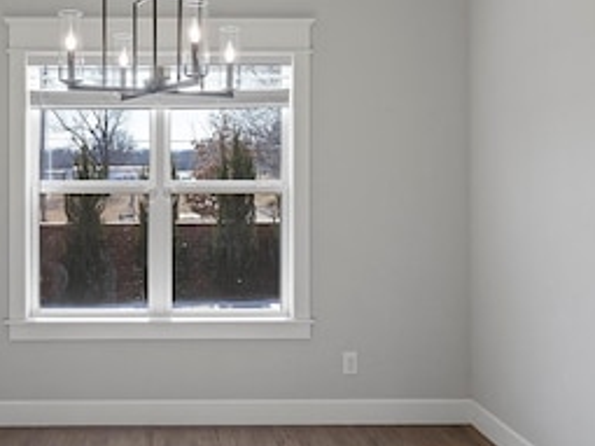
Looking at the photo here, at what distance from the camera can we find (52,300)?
14.6 feet

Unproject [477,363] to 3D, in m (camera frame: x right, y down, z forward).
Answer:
(0.97, 0.78, 4.68)

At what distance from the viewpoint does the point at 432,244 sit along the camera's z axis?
469 cm

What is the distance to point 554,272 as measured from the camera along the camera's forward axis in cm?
380

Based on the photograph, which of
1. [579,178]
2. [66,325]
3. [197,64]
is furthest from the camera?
[66,325]

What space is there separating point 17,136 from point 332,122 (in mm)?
1783

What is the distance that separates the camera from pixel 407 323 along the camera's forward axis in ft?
15.4

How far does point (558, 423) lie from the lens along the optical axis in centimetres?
378

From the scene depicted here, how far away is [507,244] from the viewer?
14.0 feet

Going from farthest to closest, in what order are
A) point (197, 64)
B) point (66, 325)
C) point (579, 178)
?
point (66, 325), point (579, 178), point (197, 64)

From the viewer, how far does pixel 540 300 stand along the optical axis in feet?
12.9

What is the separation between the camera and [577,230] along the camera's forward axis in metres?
3.60

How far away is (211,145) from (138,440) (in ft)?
5.58

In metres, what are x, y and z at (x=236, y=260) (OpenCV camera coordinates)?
(-0.37, 0.22, 4.64)

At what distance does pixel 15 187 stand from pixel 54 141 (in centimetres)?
37

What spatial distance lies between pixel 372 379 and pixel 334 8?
83.5 inches

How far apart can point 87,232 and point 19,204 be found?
1.43ft

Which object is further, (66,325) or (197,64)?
(66,325)

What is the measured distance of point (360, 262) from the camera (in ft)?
15.2

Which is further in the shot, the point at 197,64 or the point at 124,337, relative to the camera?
the point at 124,337

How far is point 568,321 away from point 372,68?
1.75 m

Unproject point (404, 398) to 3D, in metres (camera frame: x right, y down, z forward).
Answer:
(0.58, 0.99, 4.70)
